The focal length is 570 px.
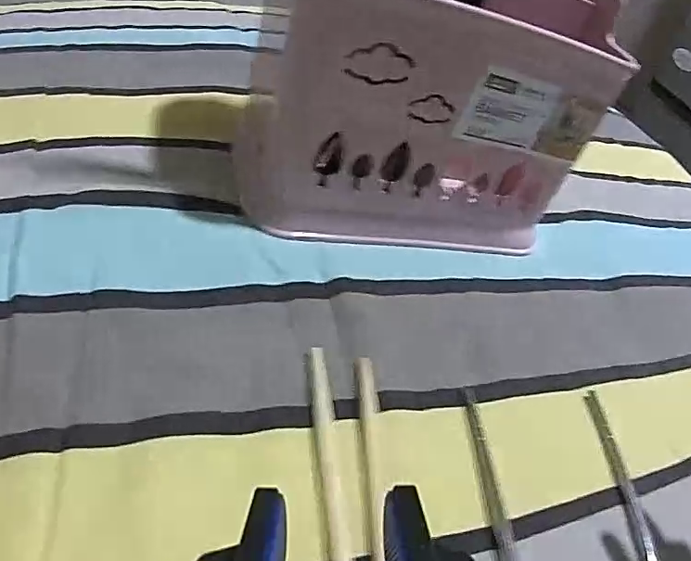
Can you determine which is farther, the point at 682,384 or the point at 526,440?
the point at 682,384

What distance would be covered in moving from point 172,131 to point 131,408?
15.7cm

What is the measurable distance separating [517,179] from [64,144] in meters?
0.206

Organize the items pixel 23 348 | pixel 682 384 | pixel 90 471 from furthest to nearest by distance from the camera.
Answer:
pixel 682 384, pixel 23 348, pixel 90 471

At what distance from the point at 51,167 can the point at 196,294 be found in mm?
99

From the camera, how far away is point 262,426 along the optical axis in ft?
0.551

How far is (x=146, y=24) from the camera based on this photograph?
1.169 ft

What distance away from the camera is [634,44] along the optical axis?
2.589m

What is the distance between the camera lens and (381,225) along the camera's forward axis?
9.64 inches

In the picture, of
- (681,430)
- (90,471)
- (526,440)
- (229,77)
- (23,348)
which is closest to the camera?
(90,471)

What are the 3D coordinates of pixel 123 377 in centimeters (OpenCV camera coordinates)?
(-6.9, 2.9, 16.6)

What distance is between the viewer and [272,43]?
213 mm

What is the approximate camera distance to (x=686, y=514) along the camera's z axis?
18.7 centimetres

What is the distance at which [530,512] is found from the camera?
0.171 m

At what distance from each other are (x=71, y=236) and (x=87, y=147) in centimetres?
6.2

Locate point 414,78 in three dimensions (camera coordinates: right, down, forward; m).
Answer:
(0.025, -0.074, 0.197)

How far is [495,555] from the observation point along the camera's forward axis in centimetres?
15.7

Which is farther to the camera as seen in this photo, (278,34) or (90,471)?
(278,34)

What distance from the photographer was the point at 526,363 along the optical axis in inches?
8.66

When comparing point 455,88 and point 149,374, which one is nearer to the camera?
point 149,374

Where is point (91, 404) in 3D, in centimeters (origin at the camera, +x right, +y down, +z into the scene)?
(-7.6, 3.6, 15.6)

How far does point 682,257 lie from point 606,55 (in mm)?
179

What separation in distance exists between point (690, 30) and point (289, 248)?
120.8 cm
